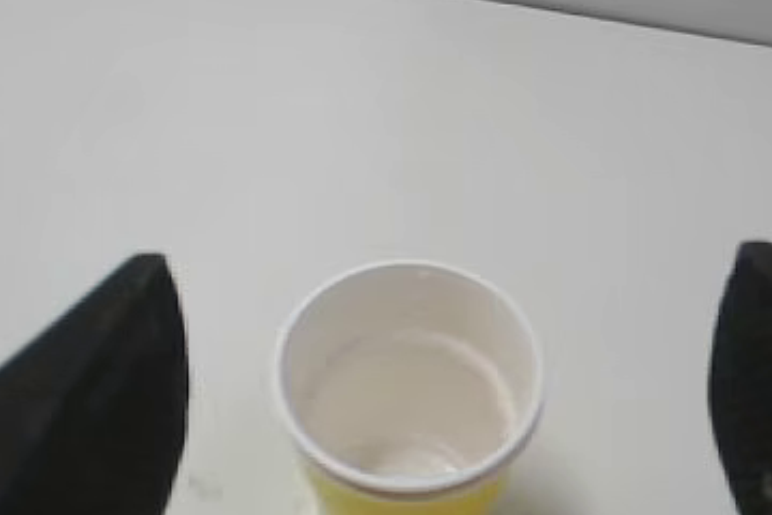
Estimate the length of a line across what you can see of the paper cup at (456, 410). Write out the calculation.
Real size ~ 6.3 cm
Edge pixels: (306, 462), (541, 381)
Size in pixels = sqrt((541 - 306)**2 + (462 - 381)**2) = 249 px
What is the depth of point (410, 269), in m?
0.30
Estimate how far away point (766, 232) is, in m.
0.43
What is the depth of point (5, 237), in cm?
40.0
